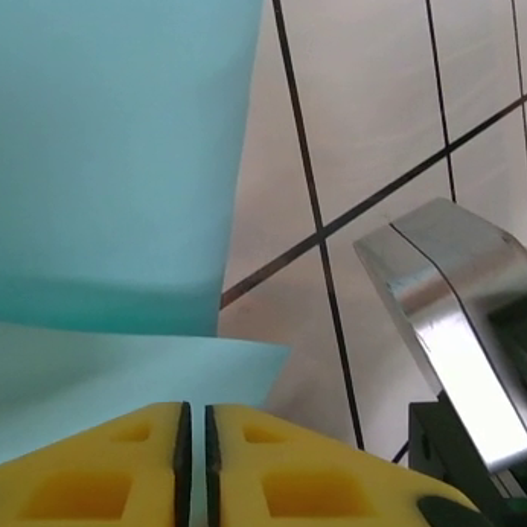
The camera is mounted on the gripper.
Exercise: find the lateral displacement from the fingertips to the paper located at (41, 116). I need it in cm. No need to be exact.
3 centimetres left
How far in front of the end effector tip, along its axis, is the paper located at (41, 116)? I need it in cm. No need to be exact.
5 centimetres
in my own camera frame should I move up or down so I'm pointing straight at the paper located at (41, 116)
up
